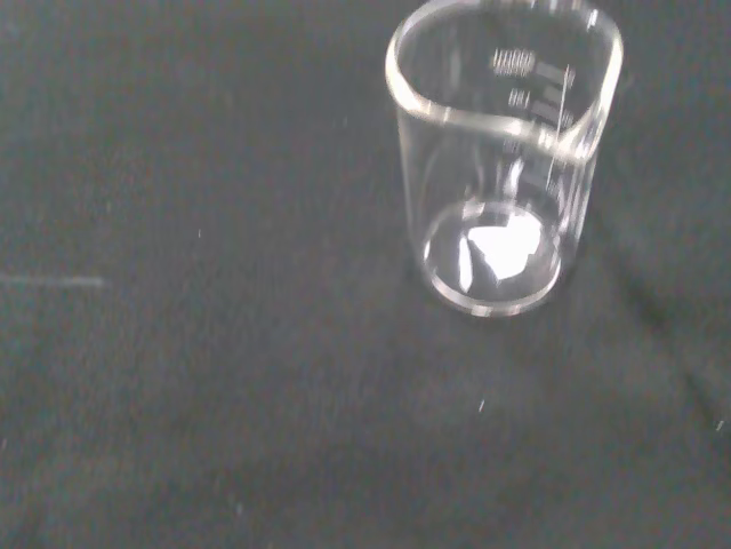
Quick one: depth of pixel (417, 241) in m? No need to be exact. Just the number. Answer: 0.30
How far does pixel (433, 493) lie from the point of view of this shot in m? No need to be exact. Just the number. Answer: 0.23
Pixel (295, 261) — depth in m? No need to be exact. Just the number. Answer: 0.30
